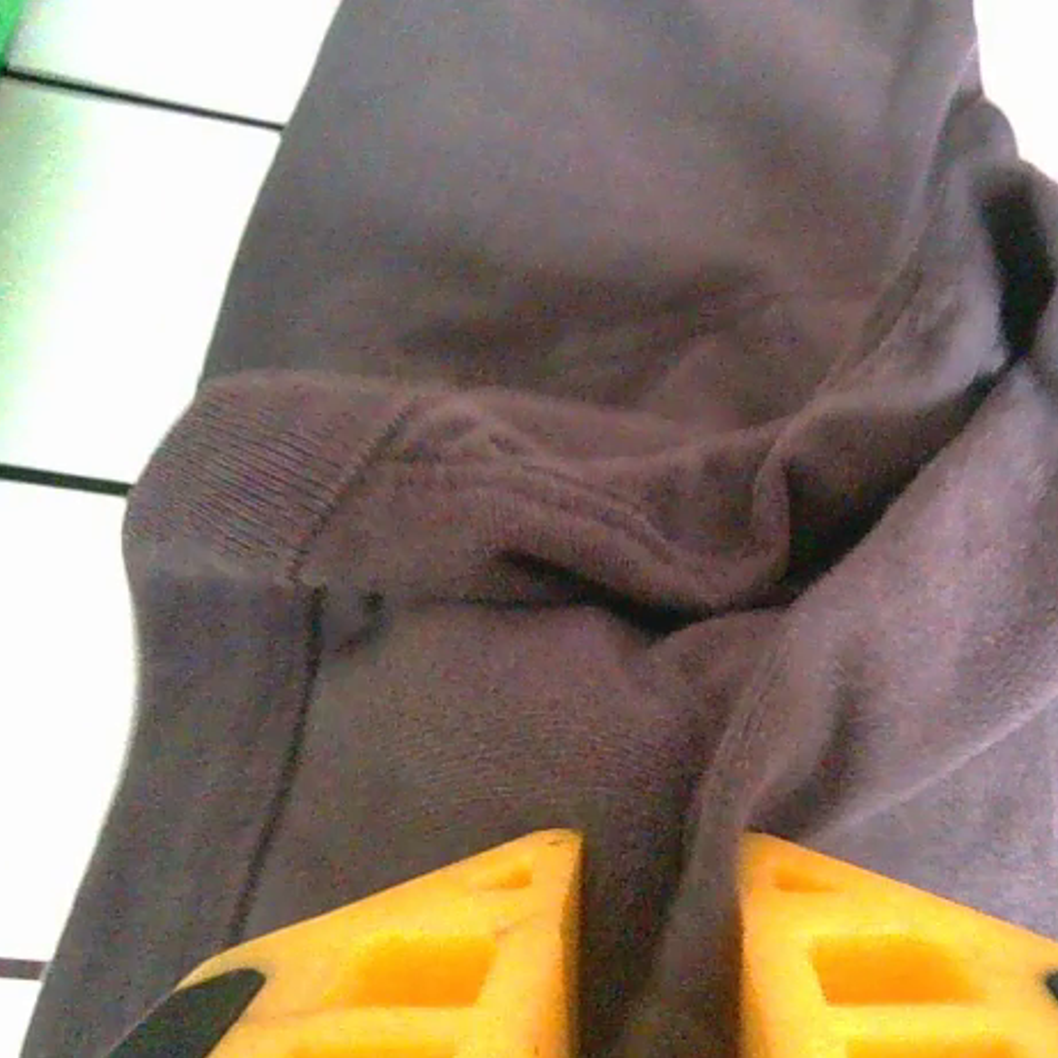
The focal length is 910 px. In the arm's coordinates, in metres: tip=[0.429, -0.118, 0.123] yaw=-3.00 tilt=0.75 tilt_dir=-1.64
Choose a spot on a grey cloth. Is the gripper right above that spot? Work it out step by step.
Grey cloth: at (597, 333)
Spot straight below the gripper: (549, 833)
Error right in the picture ~ 0.006 m
Error up in the picture ~ 0.111 m
Picture right, in the arm's axes = (cos(yaw), sin(yaw)) = (cos(-3.00), sin(-3.00)) = (-0.990, -0.141)
Picture up, in the arm's axes = (-sin(yaw), cos(yaw)) = (0.141, -0.990)
Move = error right * picture right + error up * picture up = 0.006 * (-0.990, -0.141) + 0.111 * (0.141, -0.990) = (0.010, -0.111) m
New position = tip + move = (0.429, -0.118) + (0.010, -0.111) = (0.439, -0.229) m
Length of the move = sqrt(0.010**2 + (-0.111)**2) = 0.111 m
Lined up (within 0.02 m)? 0.111 >= 0.02, so no
